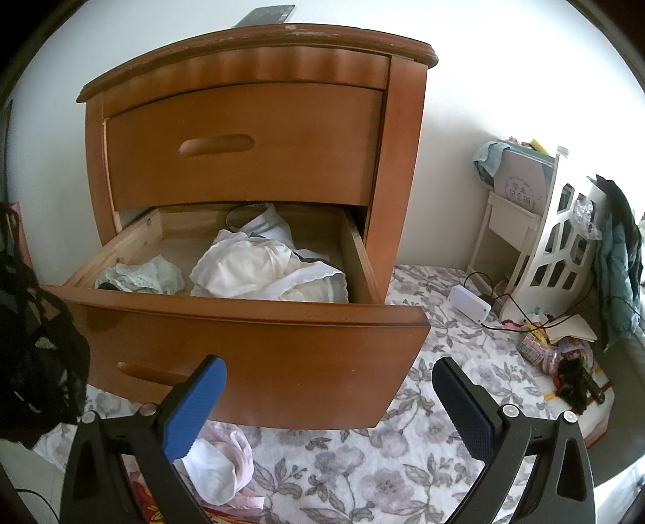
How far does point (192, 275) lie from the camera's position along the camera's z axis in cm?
24.6

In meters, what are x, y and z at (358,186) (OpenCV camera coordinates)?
(0.038, -0.115, 0.277)

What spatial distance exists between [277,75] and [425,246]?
25.67 inches

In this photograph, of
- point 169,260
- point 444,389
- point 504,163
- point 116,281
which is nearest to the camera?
point 444,389

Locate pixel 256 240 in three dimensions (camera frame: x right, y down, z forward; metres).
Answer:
(-0.077, -0.048, 0.262)

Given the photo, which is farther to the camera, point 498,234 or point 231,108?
point 498,234

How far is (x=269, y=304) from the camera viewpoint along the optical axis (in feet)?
0.435

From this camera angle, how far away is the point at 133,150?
8.57 inches

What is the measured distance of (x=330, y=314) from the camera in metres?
0.131

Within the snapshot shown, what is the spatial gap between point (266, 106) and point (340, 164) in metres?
0.110

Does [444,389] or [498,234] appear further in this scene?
[498,234]

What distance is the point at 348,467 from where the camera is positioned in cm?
26.6

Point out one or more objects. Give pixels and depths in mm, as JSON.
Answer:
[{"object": "open drawer", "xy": [250, 322], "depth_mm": 125}]

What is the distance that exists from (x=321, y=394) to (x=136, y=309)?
13.8 centimetres

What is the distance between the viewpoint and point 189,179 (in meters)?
0.254

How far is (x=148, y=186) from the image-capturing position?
250 mm

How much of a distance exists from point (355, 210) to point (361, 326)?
0.864ft

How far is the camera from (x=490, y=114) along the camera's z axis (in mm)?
485
